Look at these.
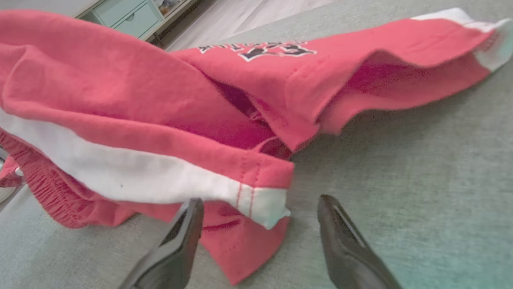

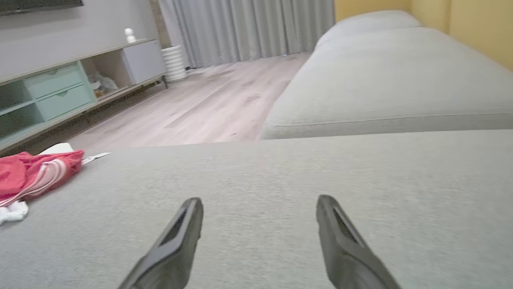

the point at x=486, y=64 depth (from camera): 69.6cm.
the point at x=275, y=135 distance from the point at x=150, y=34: 331.7cm.
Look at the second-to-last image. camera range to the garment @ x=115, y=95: 13.9cm.
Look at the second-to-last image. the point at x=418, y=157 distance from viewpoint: 11.6cm.
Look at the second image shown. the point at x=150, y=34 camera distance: 345.6cm.
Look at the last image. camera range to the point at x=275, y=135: 64.0cm.
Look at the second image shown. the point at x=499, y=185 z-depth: 24.2cm.
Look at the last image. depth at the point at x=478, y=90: 55.5cm.
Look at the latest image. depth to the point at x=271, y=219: 25.7cm.
